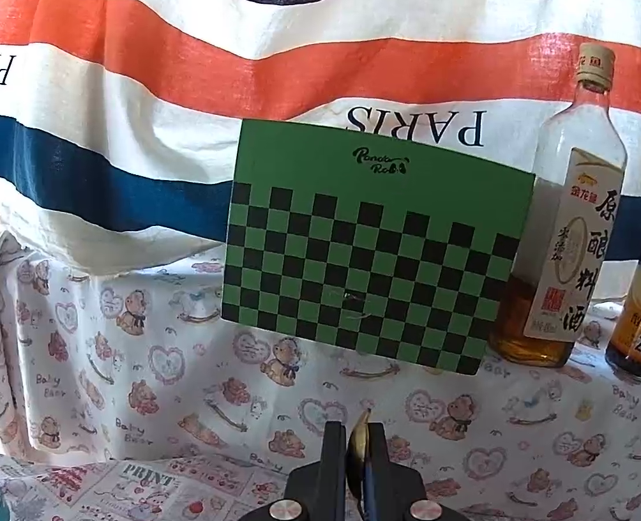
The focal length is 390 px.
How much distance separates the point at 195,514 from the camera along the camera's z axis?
238 millimetres

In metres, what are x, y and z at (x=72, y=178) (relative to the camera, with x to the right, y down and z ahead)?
(-0.215, -0.081, 0.289)

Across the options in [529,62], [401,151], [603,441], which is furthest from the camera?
[529,62]

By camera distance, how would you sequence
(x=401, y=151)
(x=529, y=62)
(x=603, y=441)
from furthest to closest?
1. (x=529, y=62)
2. (x=603, y=441)
3. (x=401, y=151)

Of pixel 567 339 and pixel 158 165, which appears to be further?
pixel 158 165

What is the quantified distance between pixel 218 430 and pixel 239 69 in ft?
1.013

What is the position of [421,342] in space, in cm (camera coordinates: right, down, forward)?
(6.2, 5.0, 23.2)

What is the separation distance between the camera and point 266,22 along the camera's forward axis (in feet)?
1.015

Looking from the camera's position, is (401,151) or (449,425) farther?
(449,425)

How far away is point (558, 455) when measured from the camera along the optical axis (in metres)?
0.248

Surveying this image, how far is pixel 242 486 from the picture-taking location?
0.280 metres

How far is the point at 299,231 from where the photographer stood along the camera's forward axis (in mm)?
232

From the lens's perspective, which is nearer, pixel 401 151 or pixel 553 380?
pixel 401 151

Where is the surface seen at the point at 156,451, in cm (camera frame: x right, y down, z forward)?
(-15.9, 17.2, 31.4)

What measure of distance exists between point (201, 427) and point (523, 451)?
27.1cm

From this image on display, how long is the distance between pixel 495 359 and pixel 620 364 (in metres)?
0.146

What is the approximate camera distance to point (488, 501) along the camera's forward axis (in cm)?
26.1

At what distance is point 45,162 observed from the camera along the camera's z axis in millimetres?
275

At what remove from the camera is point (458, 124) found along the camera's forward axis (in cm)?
30.5

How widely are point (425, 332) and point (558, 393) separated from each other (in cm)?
12.3

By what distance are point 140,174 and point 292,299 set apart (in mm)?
164

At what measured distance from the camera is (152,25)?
0.263m

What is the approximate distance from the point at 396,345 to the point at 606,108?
0.797 ft
